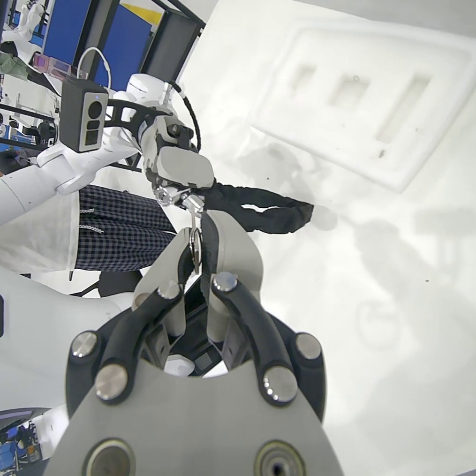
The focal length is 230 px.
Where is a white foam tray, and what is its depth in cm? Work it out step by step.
Pixel: (368, 96)
Endpoints: (335, 163), (397, 24)
Apparent span = √((397 - 335)² + (163 - 24)²) = 152 px
True span ≈ 22.0 cm
Distance from the camera = focal length × true span / apparent span = 230 × 22.0 / 152 = 33.3 cm
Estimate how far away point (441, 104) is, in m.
0.260
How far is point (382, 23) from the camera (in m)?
0.302
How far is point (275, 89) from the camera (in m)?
0.428
